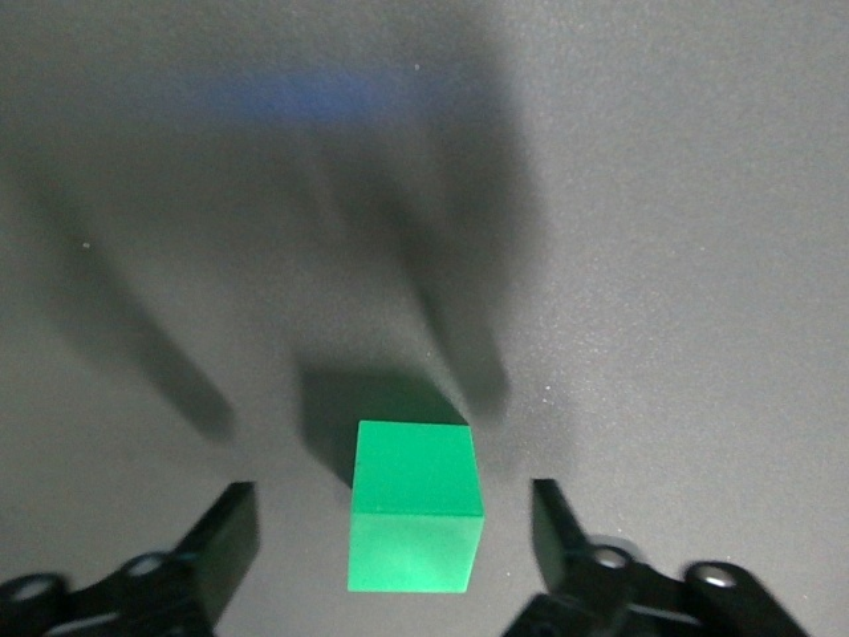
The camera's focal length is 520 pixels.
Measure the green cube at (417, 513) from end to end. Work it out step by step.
Actual size ≈ 4.6 cm
Edge pixels: (413, 591), (422, 424)
Size in the image = √((422 - 413)² + (591 - 424)²) = 167 px
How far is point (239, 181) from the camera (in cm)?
11.7
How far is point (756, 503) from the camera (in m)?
0.186
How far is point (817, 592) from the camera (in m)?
0.218
